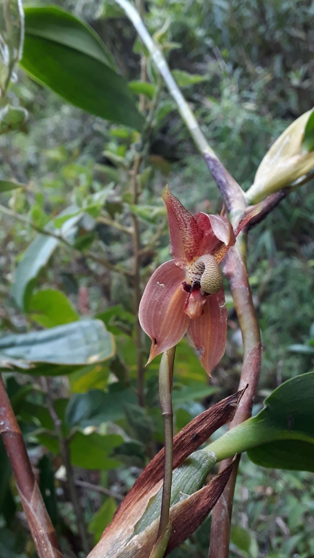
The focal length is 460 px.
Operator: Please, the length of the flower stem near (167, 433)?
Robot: 0.047 m
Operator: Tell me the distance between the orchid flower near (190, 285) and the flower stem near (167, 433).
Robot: 0.038 m
